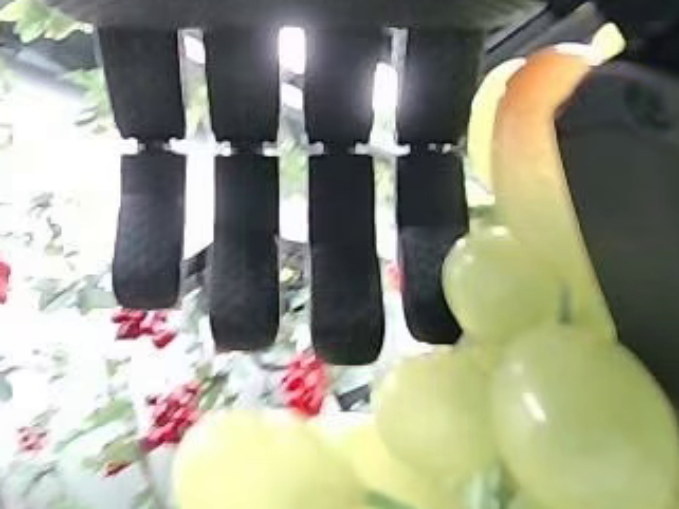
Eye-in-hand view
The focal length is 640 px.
> In the actual world, the spot at <360, 493> is how far from the spot at <663, 134>, in inches? Digits only.
3.2
> From the camera, how far is the spot at <123, 243>, in inches? Digits only.
4.7
> distance from camera to the spot at <485, 9>, in inches? Digits only.
3.2
> Find the difference in distance from the camera, the spot at <206, 45> versus the spot at <663, 134>. (in inches) Digits only.
1.9
